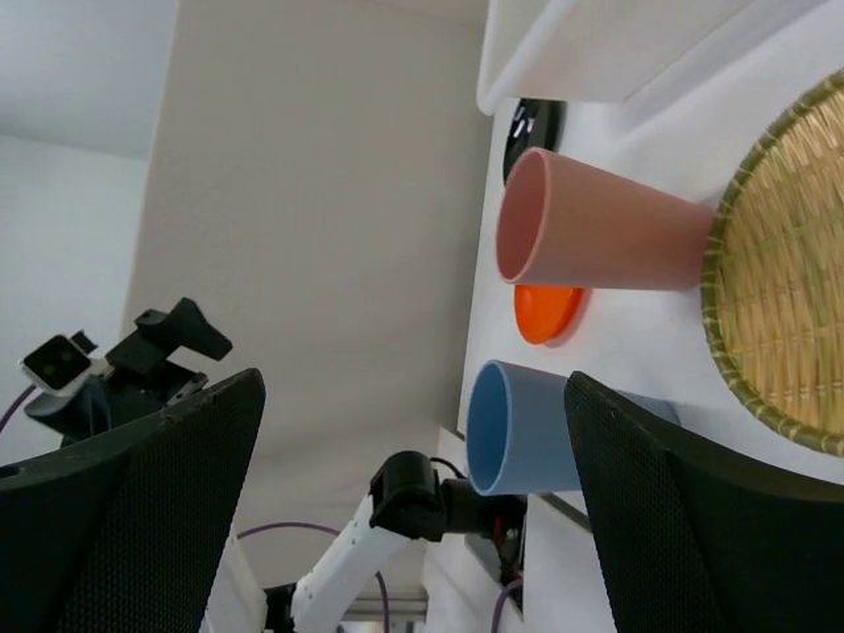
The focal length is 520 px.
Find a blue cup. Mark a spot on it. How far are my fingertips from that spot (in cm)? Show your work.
Where the fingertips would meet: at (413, 379), depth ≈ 14.9 cm
Blue cup: at (520, 454), depth ≈ 30.2 cm
Forward = object depth - fingertip depth = 30.2 - 14.9 = 15.3 cm
Right of the fingertips ≈ 5.6 cm
Down from the fingertips ≈ 6.3 cm
Straight-line distance = √(forward² + right² + down²) = √(15.3² + 5.6² + 6.3²) = 17.5 cm
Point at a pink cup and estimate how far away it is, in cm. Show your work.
Location: (578, 224)
Edge pixels: (590, 286), (614, 175)
Size in pixels = √((614 - 590)² + (286 - 175)²) = 114 px
True size ≈ 7.1 cm
Distance from the camera = focal length · true size / size in pixels = 520 · 7.1 / 114 = 32.4 cm
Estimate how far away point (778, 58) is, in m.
0.30
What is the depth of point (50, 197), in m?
1.91
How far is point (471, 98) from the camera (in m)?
0.94
